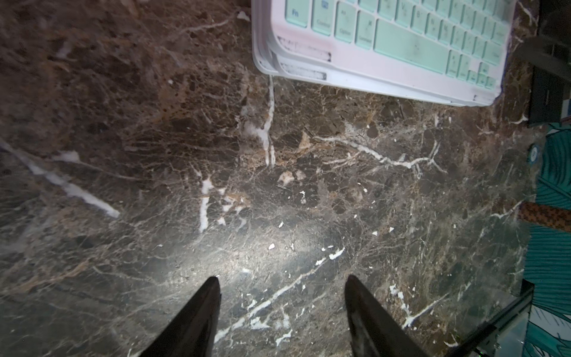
Input: how should u move the fingers to reach the mint-green keypad near x=346, y=12 (side, height, depth)
[inches]
Output: Right: 1.6 in, up: 4.6 in, forward: 3.8 in
Input: How much lateral travel brings the tool tip in line with the green keypad near x=322, y=17 (inches)?
Output: Right: 1.0 in
Input: I need the approach-axis distance from the fingertips to the green keypad near x=322, y=17. [inches]
Output: Approx. 3.4 in
Input: in my own camera frame should I move up or down so I'm pointing straight at the green keypad near x=322, y=17
Output: Up
